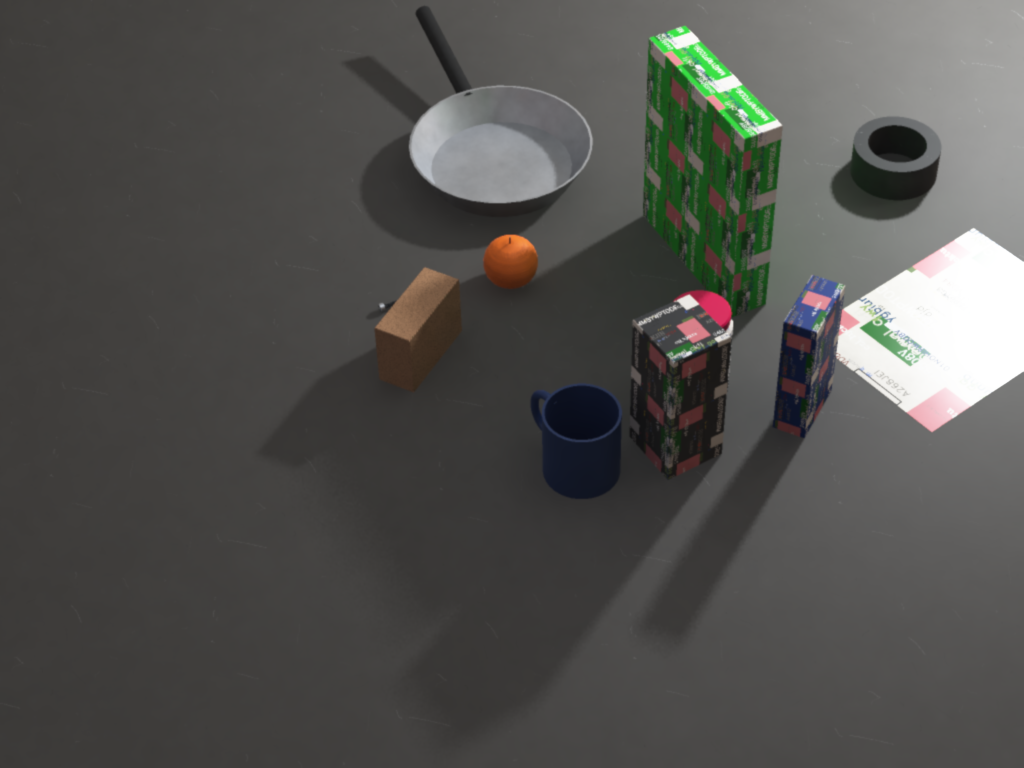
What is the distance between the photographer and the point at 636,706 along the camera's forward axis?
6.837 feet

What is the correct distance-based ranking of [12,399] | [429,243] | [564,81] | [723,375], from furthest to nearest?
1. [564,81]
2. [429,243]
3. [12,399]
4. [723,375]

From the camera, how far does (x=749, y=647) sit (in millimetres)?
2132

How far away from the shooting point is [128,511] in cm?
228.2

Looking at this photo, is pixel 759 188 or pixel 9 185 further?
pixel 9 185

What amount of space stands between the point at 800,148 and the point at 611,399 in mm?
610

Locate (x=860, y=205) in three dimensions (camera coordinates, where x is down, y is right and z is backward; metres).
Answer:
(-0.230, 0.450, -2.613)

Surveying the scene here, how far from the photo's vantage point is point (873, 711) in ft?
6.802

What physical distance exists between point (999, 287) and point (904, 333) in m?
0.149

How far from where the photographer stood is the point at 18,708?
209.9 cm

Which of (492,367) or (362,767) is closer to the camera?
(362,767)

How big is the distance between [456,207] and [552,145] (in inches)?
6.82

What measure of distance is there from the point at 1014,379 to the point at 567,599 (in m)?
0.621

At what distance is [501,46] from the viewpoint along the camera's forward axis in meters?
2.864

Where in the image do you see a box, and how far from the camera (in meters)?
(678, 386), 2.190 meters

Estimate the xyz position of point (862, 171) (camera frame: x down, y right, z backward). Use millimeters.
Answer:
(-274, 453, -2616)

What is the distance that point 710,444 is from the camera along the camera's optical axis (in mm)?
2296

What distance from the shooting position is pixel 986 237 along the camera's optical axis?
256.5 centimetres
